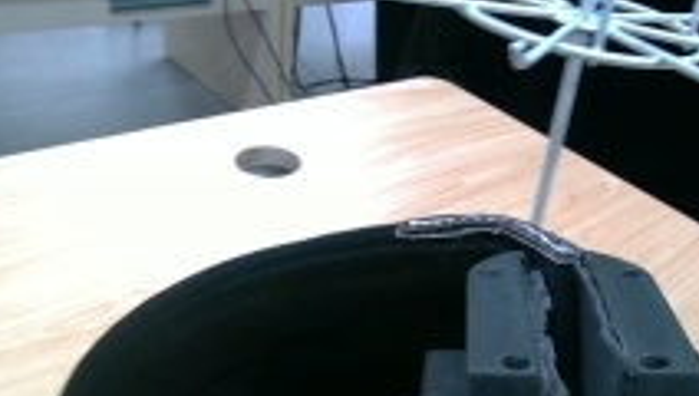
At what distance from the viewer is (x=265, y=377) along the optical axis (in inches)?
6.46

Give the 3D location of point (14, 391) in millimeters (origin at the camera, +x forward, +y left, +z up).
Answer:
(363, 156, -92)

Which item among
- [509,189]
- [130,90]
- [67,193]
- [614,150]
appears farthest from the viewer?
[130,90]

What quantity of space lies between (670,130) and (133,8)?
106.1 cm

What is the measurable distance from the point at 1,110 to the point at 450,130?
4.763ft

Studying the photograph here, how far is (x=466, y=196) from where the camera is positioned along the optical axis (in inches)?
21.76

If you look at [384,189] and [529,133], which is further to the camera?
[529,133]

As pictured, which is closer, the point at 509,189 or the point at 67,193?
the point at 67,193

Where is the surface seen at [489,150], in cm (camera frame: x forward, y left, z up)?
(62.3, -12.3, 4.2)

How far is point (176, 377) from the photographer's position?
0.526 feet

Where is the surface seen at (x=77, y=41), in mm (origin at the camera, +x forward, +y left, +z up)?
(2208, 738, 427)

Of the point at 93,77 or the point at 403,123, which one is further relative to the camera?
the point at 93,77

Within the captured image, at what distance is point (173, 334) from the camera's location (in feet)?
0.510

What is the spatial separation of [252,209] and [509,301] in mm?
428

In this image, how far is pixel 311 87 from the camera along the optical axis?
1942 mm

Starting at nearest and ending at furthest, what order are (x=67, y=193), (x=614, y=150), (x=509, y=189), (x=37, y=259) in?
(x=37, y=259)
(x=67, y=193)
(x=509, y=189)
(x=614, y=150)

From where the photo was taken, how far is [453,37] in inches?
58.38

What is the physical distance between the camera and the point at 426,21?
1533 millimetres

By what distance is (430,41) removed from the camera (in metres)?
1.537

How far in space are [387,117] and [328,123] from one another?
0.185 ft

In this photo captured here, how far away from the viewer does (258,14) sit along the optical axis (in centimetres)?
172.2

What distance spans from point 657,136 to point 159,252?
3.393ft

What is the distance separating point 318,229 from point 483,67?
1.015 meters
